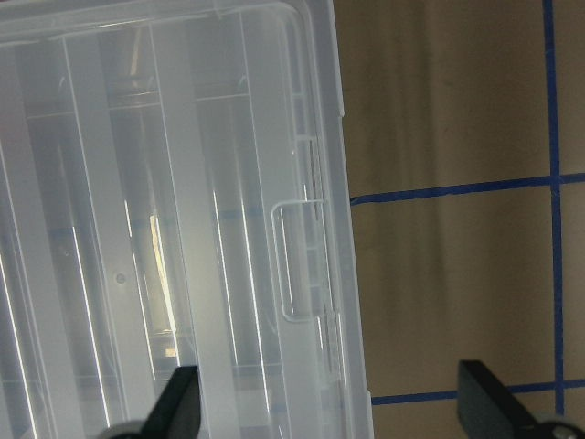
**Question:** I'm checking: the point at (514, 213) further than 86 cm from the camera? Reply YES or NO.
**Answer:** NO

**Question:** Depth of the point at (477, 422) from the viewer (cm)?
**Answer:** 12.9 cm

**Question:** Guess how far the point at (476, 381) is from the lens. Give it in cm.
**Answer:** 12.9 cm

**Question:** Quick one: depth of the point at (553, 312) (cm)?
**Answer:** 48.0 cm

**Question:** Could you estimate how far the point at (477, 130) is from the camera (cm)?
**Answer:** 45.6 cm

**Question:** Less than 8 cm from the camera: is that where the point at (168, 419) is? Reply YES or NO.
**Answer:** NO

